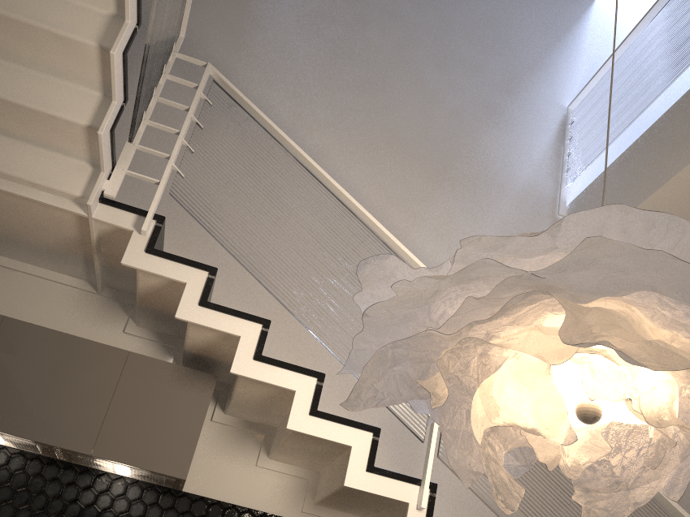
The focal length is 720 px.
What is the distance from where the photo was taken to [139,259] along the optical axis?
10.4 feet

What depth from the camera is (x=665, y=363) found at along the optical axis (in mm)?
1193

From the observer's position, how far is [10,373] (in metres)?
3.35

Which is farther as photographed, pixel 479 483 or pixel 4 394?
pixel 4 394

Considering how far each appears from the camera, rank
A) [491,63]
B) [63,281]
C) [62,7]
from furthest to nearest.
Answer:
1. [491,63]
2. [63,281]
3. [62,7]

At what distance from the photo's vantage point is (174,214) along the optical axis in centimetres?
432

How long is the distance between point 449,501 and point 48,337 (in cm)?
229

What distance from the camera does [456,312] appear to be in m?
1.46

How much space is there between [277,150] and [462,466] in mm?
2230

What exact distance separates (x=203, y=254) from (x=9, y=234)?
3.43ft

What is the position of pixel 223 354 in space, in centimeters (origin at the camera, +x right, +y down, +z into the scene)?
(-60, 47, 353)

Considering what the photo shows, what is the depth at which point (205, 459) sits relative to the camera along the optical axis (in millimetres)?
3738

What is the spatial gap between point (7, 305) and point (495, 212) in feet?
10.1

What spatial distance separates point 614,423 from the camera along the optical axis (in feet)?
5.25

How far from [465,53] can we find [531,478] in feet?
11.5

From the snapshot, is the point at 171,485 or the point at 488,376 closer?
the point at 488,376

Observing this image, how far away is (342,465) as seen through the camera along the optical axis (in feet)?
11.0

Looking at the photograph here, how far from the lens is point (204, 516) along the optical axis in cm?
360

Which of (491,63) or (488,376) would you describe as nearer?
(488,376)

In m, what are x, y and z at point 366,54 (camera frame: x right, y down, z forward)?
(0.16, -1.47, 5.27)

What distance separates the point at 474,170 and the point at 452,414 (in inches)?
139

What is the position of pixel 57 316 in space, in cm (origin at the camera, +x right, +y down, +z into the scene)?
(-154, 31, 388)

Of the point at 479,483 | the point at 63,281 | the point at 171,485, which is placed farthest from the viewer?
the point at 63,281
